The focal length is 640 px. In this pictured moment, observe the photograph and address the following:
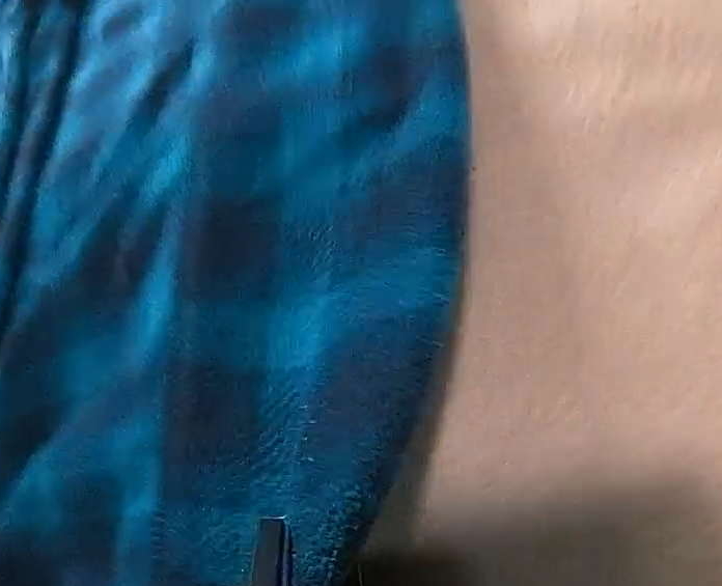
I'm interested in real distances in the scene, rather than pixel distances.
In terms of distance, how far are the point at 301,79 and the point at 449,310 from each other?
0.096 metres

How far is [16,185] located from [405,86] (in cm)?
19.9

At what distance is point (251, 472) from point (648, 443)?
0.289 ft

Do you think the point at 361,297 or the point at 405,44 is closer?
the point at 361,297

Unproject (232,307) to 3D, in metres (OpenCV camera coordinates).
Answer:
(-0.033, 0.004, 0.165)

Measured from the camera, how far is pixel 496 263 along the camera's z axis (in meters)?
0.152

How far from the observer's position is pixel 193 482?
14.4 centimetres

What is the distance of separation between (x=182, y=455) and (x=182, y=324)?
0.036 meters

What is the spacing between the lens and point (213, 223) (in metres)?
0.178

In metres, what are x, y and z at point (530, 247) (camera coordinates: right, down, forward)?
(0.041, -0.011, 0.150)

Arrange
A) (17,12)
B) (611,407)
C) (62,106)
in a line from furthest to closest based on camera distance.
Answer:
(17,12)
(62,106)
(611,407)

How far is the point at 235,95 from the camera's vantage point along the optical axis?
0.665 ft

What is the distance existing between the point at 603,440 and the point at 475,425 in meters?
0.029

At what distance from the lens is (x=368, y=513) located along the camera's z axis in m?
0.129

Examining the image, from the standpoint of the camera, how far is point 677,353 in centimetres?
12.4

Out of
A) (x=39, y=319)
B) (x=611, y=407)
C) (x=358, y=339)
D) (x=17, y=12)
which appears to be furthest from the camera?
(x=17, y=12)

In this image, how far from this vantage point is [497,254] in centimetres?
15.3

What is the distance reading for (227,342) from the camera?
0.161 m

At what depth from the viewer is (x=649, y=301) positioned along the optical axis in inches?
5.17

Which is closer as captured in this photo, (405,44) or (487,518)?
(487,518)

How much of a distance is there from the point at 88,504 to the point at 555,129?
16.6 centimetres

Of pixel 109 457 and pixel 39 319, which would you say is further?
pixel 39 319

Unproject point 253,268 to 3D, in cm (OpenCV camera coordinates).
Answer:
(-2.9, -0.7, 17.0)
